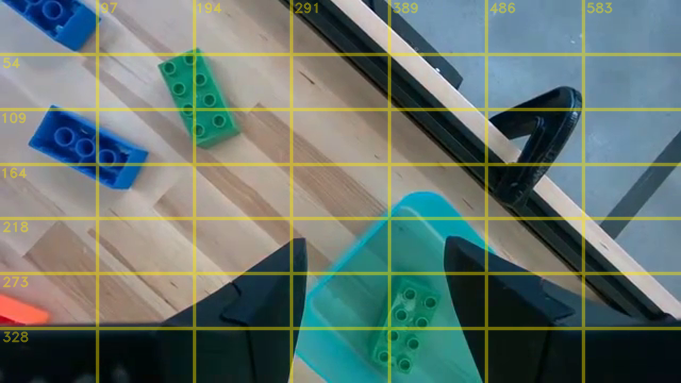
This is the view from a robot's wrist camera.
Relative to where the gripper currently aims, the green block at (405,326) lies 3.3 centimeters right and 12.6 centimeters down.
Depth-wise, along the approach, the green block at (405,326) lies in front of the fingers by 10.8 centimeters.
